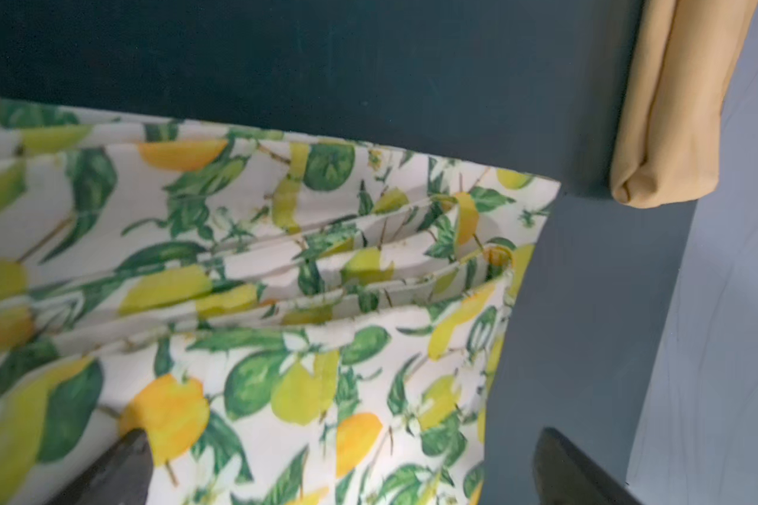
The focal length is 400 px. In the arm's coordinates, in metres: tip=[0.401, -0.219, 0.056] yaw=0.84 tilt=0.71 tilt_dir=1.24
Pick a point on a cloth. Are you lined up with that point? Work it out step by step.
Cloth: at (57, 278)
Where the gripper would land if lowered straight down: (269, 396)
Offset right in the image ≈ -0.047 m
Offset up in the image ≈ 0.044 m
Image right, in the arm's axes = (cos(yaw), sin(yaw)) = (cos(0.84), sin(0.84)) = (0.667, 0.745)
Image up, in the arm's axes = (-sin(yaw), cos(yaw)) = (-0.745, 0.667)
Move = offset right × image right + offset up × image up = -0.047 × (0.667, 0.745) + 0.044 × (-0.745, 0.667) = (-0.064, -0.006) m
Goal = tip + move = (0.401, -0.219) + (-0.064, -0.006) = (0.337, -0.225) m
Distance to move = √((-0.064)² + (-0.006)²) = 0.064 m
Lined up (within 0.02 m)? 0.064 ≥ 0.02, so no
